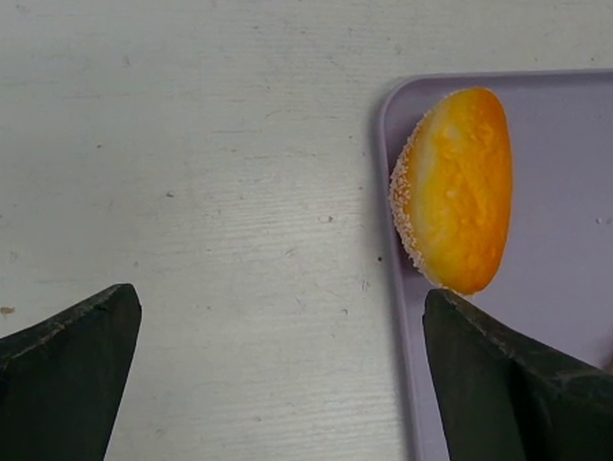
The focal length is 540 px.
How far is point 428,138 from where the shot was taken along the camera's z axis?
0.291 metres

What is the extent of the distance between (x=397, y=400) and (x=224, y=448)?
10.4 cm

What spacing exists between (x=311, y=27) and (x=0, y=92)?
0.598ft

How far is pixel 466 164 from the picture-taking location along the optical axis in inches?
11.09

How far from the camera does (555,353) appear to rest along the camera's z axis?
3.80 inches

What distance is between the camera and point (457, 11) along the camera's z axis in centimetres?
35.3

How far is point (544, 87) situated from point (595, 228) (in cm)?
9.9

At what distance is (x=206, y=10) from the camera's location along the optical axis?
31.9 centimetres

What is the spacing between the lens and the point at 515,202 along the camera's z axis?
13.59 inches

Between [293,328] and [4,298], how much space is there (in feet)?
0.517

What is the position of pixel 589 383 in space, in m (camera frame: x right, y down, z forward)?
(0.043, 0.023, 0.081)

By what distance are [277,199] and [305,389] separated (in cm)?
11.1

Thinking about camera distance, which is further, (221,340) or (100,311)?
(221,340)

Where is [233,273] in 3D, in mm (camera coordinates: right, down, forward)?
(-42, 25, 306)

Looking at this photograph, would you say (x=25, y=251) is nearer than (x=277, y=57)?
Yes

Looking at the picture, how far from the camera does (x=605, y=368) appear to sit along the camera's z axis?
13.61 inches

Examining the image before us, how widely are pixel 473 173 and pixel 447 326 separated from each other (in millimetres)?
172

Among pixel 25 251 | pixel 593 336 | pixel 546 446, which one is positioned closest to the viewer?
pixel 546 446

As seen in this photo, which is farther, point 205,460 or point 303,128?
point 303,128

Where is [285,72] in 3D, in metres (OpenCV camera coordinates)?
(-0.013, -0.095, 0.325)

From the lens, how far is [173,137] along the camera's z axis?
30.7 cm

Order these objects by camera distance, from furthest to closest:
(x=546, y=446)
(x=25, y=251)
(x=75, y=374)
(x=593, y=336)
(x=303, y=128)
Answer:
(x=593, y=336) → (x=303, y=128) → (x=25, y=251) → (x=75, y=374) → (x=546, y=446)

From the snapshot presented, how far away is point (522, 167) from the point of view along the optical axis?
349 mm
